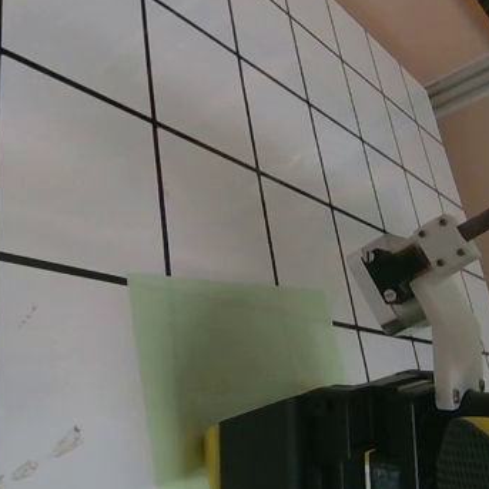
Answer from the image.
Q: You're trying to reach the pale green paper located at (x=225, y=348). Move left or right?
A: right
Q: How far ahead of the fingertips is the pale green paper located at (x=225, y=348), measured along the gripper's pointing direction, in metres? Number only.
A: 0.176
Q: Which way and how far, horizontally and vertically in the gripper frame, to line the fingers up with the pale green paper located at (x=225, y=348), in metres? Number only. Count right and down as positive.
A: (0.032, 0.116)
